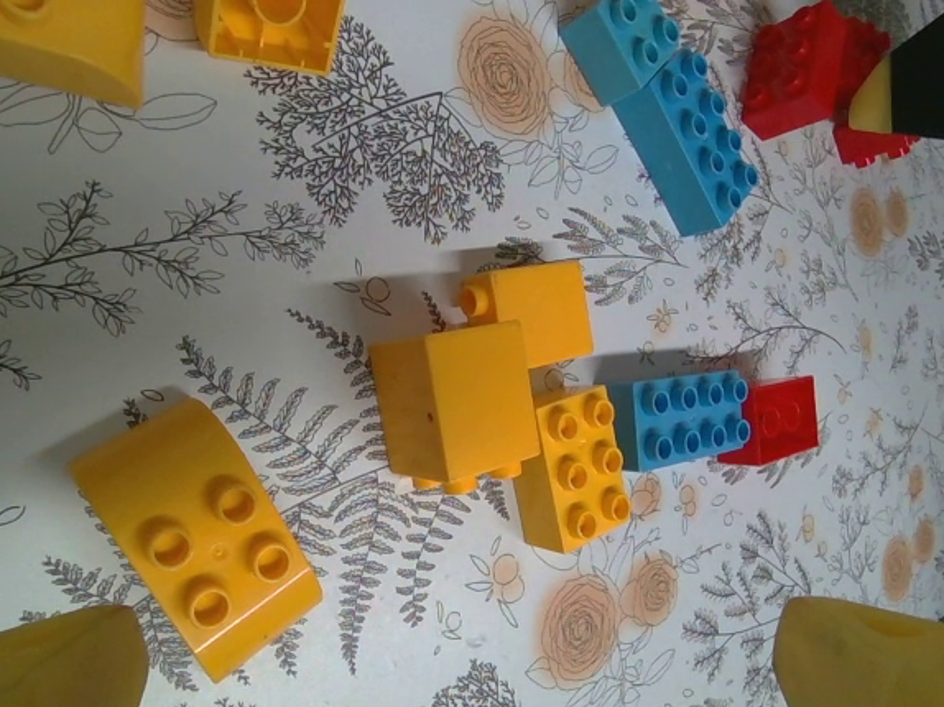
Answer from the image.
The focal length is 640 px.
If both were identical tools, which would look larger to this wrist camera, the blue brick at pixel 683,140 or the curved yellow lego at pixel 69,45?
the curved yellow lego
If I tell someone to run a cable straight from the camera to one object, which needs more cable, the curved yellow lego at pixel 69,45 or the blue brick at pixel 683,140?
the blue brick
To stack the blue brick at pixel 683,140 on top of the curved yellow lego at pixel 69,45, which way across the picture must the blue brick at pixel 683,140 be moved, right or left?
left
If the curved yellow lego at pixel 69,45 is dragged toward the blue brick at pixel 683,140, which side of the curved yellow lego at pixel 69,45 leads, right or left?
right
